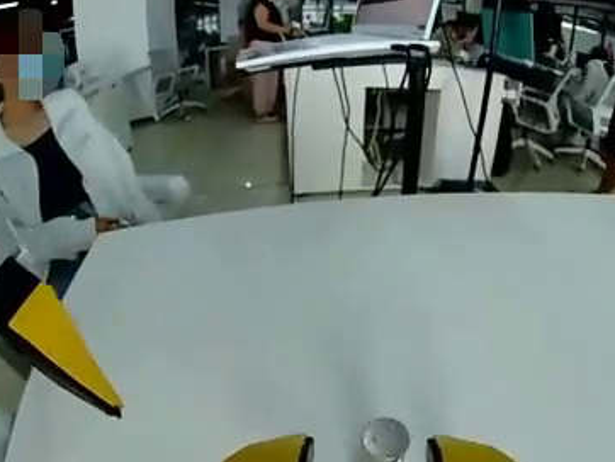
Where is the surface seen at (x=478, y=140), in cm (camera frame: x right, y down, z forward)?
(82.4, -47.5, 160.4)

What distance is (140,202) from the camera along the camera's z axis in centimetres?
87.1

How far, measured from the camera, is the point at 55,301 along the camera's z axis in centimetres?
9.4

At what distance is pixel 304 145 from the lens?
74.08 inches

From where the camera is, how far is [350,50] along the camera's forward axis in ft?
1.294

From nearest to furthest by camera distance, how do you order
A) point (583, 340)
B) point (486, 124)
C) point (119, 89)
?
point (583, 340) → point (486, 124) → point (119, 89)

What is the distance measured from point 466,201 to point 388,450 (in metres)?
0.352

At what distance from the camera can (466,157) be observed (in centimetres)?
185.2

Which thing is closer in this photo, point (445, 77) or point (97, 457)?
point (97, 457)

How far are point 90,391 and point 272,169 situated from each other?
239.2 cm

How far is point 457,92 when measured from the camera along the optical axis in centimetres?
167.9

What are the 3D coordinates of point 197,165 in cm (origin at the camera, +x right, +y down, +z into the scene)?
(-82.6, -50.4, 260.3)

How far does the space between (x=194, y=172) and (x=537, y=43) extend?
2.250m

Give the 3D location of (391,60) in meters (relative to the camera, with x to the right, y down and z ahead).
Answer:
(0.111, -0.247, 0.464)

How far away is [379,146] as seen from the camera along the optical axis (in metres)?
2.532

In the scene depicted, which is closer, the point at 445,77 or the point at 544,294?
the point at 544,294

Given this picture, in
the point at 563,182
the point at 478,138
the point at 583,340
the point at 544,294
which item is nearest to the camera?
the point at 583,340

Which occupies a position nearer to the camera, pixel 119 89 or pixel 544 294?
pixel 544 294

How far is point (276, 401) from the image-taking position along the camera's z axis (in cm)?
20.5

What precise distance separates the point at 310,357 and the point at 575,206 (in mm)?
421

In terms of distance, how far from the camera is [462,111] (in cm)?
172.3

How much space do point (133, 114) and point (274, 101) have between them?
1593 millimetres

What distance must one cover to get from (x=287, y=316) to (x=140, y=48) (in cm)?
381.9
